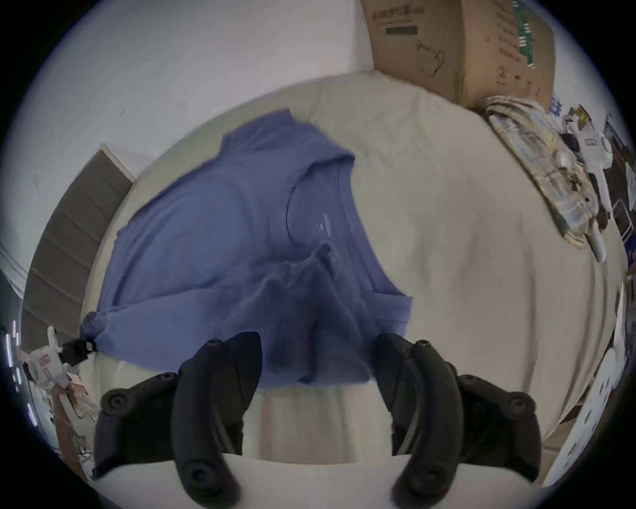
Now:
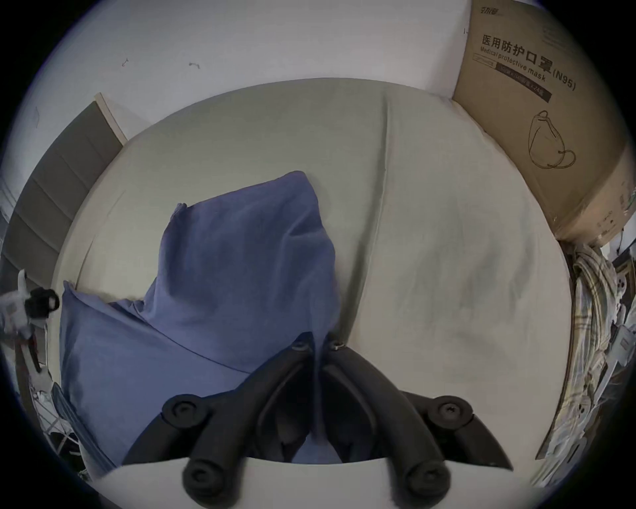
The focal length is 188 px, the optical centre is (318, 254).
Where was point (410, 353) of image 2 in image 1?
[334, 140]
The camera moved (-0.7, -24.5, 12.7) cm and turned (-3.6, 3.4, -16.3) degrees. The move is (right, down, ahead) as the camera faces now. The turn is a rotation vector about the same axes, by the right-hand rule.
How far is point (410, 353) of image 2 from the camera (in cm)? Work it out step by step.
Same point in image 1: (334, 140)
Lens distortion: too large to triangulate
Depth ~ 11.2 cm
